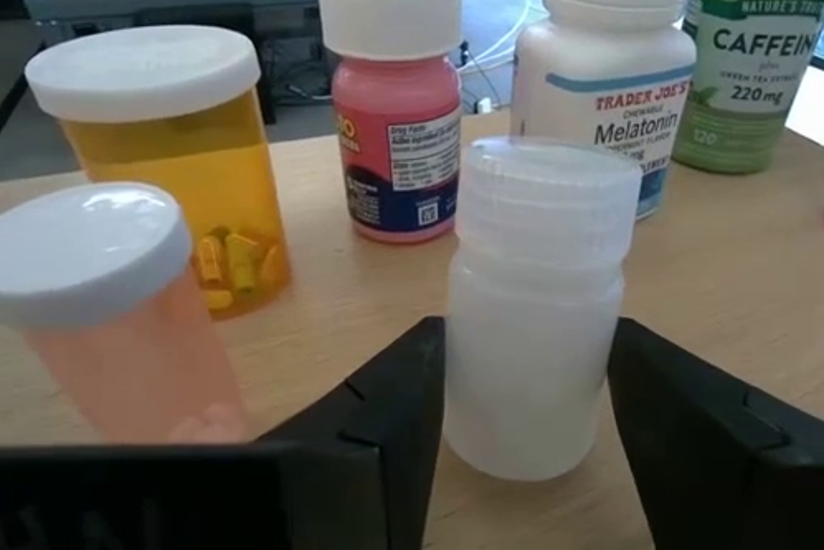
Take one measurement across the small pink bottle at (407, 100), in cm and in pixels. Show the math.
Physical size ~ 3.7 cm
Edges: (334, 100), (459, 100)
Size in the image = 459 - 334 = 125 px
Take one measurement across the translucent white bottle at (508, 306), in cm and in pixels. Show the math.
Physical size ~ 3.1 cm
Edges: (450, 297), (614, 323)
Size in the image = sqrt((614 - 450)**2 + (323 - 297)**2) = 166 px
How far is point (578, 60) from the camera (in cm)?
14.9
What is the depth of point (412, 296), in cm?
16.1
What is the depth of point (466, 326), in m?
0.10
